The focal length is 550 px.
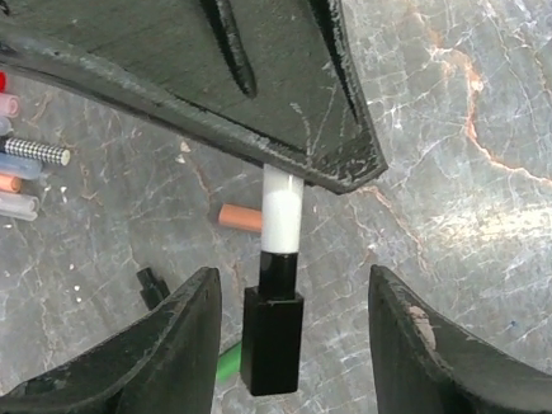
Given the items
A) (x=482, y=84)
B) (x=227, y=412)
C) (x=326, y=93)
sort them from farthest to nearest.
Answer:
1. (x=227, y=412)
2. (x=482, y=84)
3. (x=326, y=93)

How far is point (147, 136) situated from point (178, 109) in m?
0.226

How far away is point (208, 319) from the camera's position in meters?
0.123

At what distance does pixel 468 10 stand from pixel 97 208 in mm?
238

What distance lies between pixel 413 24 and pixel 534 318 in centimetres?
17.9

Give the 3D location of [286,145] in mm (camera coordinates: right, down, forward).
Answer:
(2, -13, 115)

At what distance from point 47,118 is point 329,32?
0.841 feet

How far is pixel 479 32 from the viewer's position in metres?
0.289

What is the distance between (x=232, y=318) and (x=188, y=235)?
0.056 meters

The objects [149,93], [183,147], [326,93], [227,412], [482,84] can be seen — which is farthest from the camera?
[227,412]

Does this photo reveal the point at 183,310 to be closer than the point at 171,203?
Yes

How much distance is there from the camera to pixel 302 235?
318 millimetres

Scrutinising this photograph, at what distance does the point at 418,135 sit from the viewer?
301 millimetres

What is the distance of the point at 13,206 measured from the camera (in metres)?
0.330

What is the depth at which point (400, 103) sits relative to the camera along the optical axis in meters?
0.300

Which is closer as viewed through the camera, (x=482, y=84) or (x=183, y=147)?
(x=482, y=84)

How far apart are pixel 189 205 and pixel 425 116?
143mm

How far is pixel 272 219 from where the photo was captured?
12.4 cm

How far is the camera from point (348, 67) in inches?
4.61

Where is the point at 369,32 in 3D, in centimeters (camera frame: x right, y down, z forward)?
(5.1, -9.5, 29.6)

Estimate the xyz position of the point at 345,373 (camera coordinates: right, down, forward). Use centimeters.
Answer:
(4.2, 10.0, 32.7)

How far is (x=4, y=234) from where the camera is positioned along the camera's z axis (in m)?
0.340
